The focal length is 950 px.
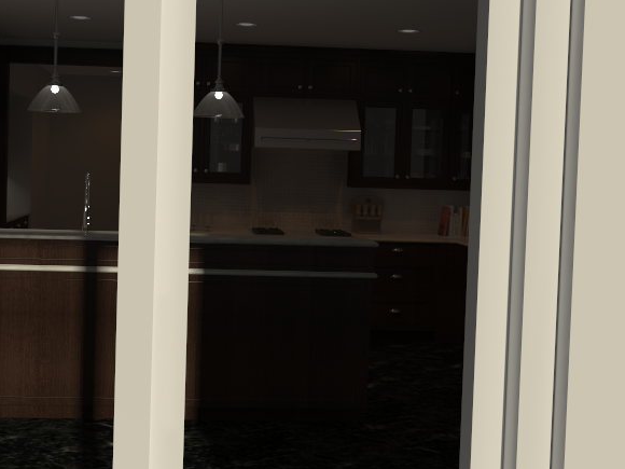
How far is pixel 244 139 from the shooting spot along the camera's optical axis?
8490mm

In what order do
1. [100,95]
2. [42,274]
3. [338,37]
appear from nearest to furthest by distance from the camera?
[42,274], [338,37], [100,95]

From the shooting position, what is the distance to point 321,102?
8.53m

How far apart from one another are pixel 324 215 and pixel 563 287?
7.19 m

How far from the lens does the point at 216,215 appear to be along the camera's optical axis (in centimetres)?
880

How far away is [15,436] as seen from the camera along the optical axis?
515cm

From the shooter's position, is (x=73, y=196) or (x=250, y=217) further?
(x=73, y=196)

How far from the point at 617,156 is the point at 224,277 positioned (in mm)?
3970

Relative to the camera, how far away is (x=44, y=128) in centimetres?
1141

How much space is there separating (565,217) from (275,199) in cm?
715

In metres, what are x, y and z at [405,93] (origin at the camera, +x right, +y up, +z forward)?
(0.84, 1.28, 8.67)

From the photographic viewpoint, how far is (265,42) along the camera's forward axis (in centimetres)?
829

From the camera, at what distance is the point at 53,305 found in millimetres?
5415

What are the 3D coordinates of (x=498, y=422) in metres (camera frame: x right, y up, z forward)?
(0.35, -0.36, 1.86)

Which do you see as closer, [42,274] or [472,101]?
[42,274]

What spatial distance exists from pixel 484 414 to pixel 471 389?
51 millimetres

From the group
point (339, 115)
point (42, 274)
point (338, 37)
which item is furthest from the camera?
point (339, 115)

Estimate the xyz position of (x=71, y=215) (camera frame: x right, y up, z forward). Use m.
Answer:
(-3.10, 0.25, 12.06)

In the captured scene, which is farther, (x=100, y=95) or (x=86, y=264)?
(x=100, y=95)

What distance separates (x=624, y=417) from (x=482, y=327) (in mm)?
292

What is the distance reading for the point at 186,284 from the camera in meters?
1.74

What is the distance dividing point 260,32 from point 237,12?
3.40 ft

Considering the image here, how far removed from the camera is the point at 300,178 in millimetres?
8890
